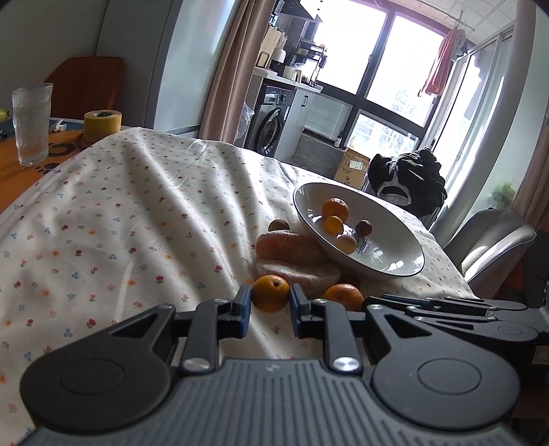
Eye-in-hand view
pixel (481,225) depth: 37.0 inches
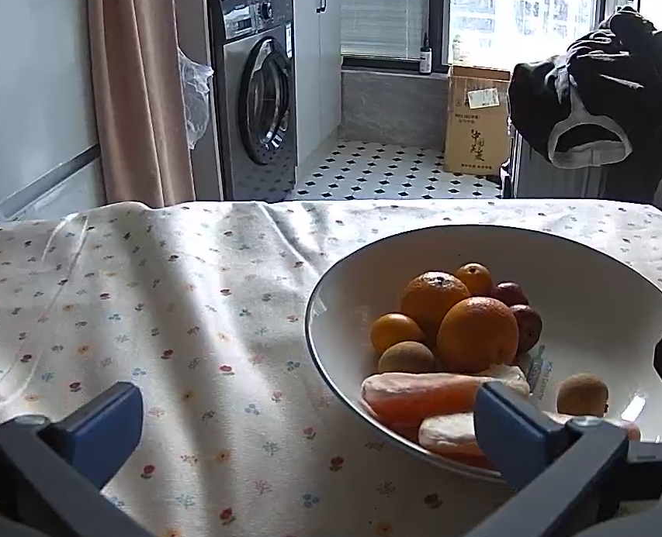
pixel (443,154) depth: 103.7 inches
